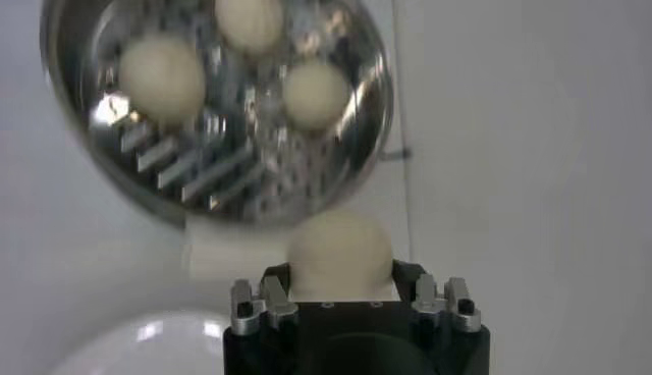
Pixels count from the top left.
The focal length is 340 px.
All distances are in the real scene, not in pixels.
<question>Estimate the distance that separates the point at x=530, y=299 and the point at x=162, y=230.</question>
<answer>468 millimeters</answer>
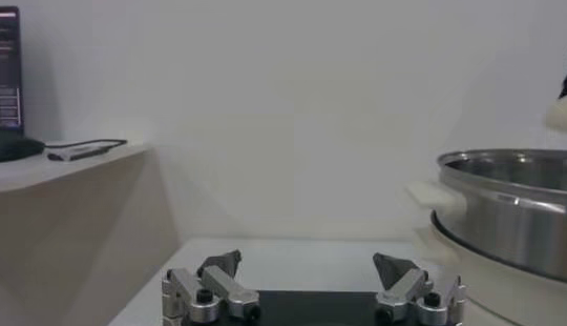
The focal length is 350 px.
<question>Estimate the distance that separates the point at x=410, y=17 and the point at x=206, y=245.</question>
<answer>595 millimeters</answer>
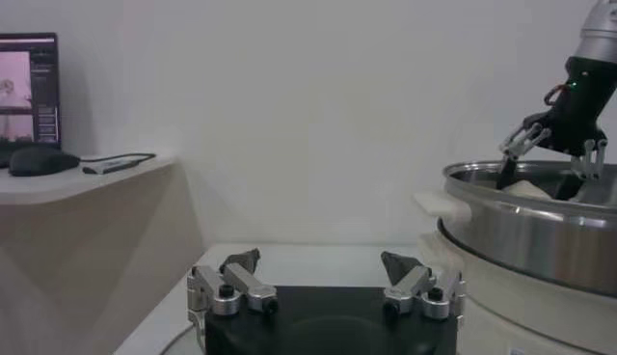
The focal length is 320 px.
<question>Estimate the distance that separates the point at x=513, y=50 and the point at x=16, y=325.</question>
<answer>1355 millimeters</answer>
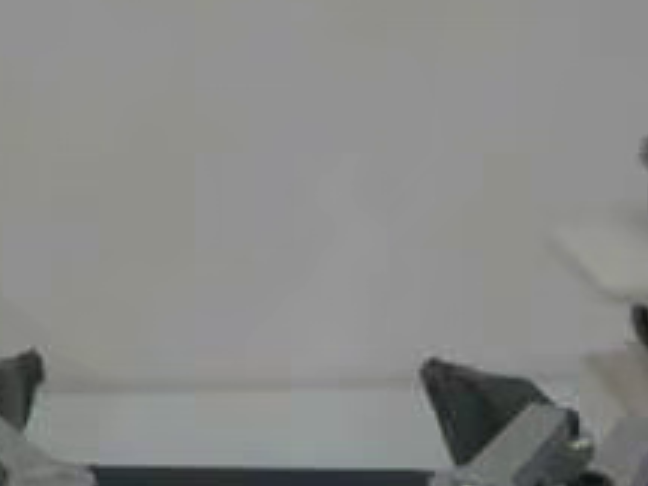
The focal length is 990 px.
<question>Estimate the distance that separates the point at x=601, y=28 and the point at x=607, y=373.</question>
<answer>339 millimeters</answer>
